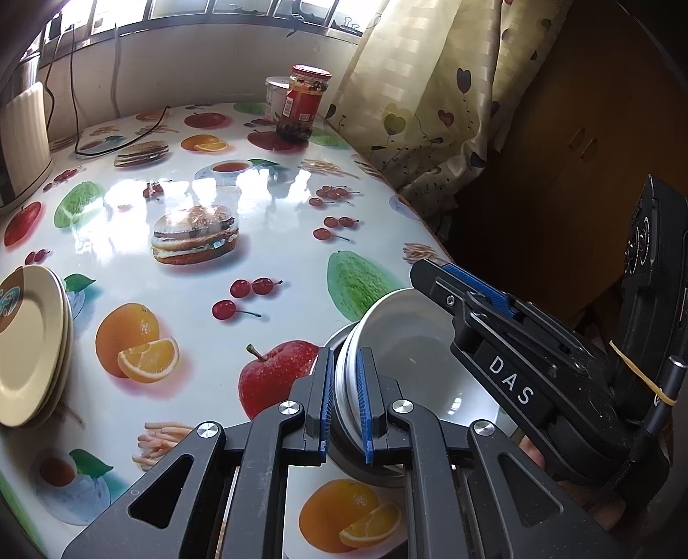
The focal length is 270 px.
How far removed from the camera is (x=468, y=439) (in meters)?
0.063

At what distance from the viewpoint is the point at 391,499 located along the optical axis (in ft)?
0.518

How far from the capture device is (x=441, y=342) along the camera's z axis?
16.4cm

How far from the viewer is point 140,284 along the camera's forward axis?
0.187 metres

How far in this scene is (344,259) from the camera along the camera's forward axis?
0.284m

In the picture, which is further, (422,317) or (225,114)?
(225,114)

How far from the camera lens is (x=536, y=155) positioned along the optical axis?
65.0 centimetres

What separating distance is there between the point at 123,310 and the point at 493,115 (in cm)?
103.4

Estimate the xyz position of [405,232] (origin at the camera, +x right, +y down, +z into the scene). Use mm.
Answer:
(86, -76, 347)

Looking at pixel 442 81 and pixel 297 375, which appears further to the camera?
pixel 442 81

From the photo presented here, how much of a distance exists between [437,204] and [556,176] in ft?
1.694

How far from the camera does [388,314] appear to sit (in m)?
0.152

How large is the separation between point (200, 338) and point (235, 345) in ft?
0.098

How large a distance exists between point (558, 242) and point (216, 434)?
1014 mm

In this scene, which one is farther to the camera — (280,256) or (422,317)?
(280,256)

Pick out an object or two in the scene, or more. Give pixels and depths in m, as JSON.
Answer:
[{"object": "table", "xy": [267, 207], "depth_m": 0.291}, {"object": "white tub", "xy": [277, 97], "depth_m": 0.379}, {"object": "white bowl", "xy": [413, 353], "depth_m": 0.160}]

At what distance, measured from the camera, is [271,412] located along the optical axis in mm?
76

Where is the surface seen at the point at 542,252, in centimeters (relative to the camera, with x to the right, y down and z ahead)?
(70.9, -12.8, 73.0)
